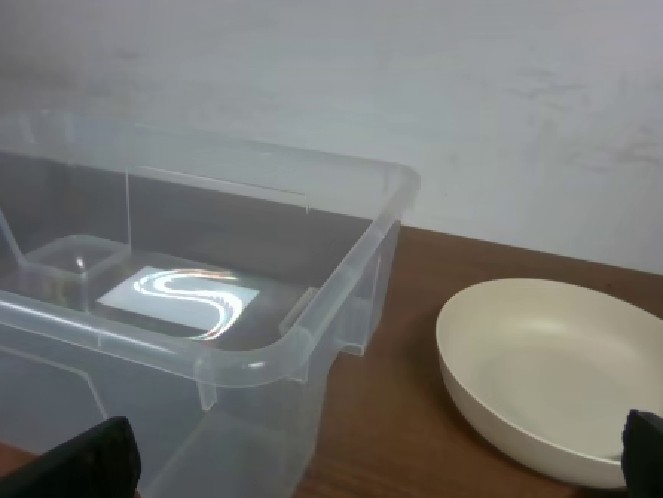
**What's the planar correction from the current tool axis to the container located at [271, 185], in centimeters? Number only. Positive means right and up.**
(-8.9, -4.1)

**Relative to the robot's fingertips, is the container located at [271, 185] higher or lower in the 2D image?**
higher

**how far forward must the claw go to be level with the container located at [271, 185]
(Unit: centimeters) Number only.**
34.6

